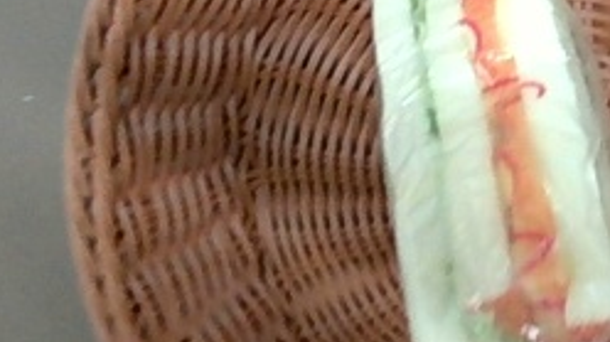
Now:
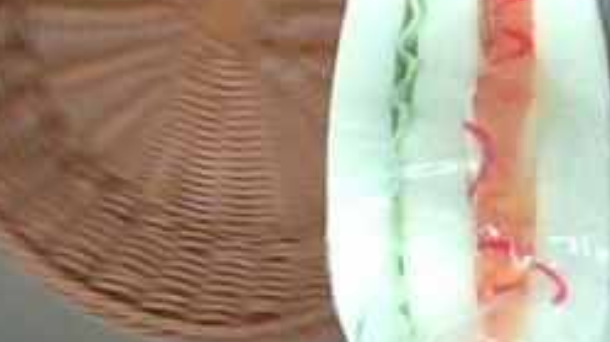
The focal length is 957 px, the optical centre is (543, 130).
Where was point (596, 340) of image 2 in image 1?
moved
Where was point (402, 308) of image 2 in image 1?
moved
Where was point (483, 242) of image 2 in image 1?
moved
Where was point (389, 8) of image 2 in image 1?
moved
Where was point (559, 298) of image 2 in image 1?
moved
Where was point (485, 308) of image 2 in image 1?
moved
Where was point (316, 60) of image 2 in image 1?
out of view
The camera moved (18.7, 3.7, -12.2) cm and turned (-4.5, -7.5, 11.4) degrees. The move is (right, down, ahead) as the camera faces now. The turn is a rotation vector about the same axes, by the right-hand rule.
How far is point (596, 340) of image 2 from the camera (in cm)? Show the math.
Match in image 1: it moved, so can't triangulate
Depth by eye ~ 14.3 cm
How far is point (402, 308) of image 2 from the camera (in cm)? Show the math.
Match in image 1: it moved, so can't triangulate
Depth by eye ~ 14.3 cm
